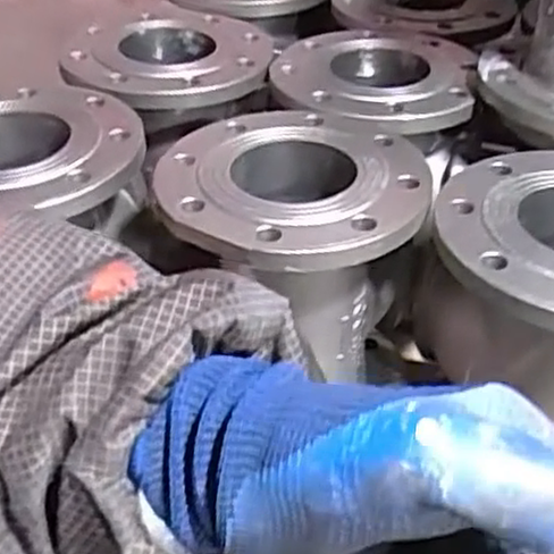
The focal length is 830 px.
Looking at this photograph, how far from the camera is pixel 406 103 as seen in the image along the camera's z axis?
2.427ft

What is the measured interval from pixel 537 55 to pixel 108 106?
0.381 m

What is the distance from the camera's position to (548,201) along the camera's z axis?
63.4 centimetres

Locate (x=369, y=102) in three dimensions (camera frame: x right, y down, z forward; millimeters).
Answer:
(83, -156, 736)

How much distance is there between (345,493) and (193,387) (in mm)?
59

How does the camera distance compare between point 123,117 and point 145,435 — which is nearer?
point 145,435

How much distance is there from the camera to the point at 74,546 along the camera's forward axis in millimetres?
258

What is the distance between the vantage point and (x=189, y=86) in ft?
2.535

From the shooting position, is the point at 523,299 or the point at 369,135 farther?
the point at 369,135

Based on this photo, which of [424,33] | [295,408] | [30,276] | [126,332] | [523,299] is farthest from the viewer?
[424,33]

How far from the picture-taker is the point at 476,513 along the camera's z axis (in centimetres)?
19.7

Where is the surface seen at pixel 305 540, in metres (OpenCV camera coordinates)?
(0.008, 0.074, 0.231)

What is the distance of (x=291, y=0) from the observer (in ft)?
3.113

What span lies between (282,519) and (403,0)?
85.4 cm

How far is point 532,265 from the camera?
541 mm

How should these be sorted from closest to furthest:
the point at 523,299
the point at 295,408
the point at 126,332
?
the point at 295,408 < the point at 126,332 < the point at 523,299

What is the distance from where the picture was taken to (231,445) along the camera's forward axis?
0.763 feet

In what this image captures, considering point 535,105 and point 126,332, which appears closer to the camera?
point 126,332

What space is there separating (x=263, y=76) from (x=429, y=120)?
0.177 meters

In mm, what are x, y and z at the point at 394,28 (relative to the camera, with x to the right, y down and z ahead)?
(127, -266, 881)

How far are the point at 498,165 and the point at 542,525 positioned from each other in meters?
0.487

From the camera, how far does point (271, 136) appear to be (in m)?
0.694

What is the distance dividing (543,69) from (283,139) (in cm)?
23.5
